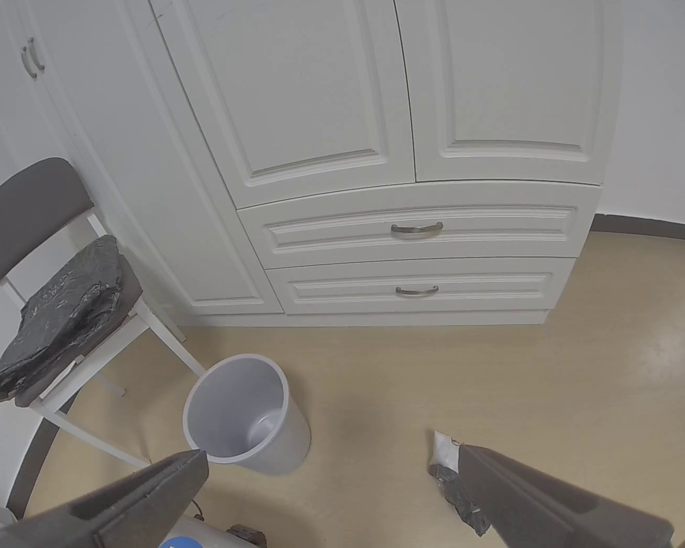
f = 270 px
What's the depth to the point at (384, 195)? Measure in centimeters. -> 54.7 cm
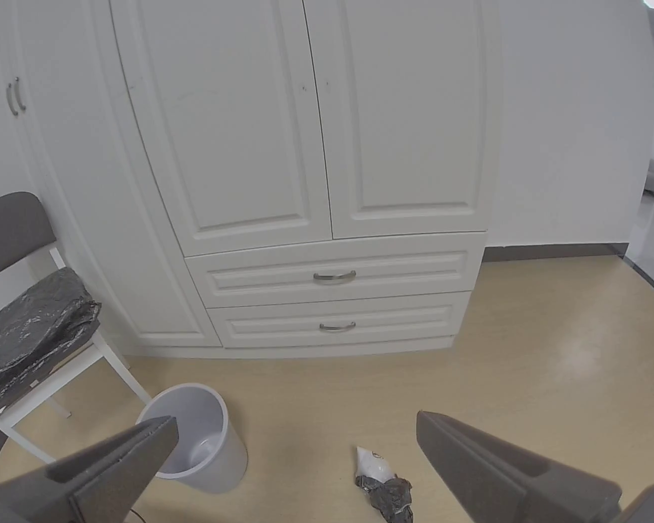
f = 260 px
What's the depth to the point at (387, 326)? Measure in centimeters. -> 78.2 cm
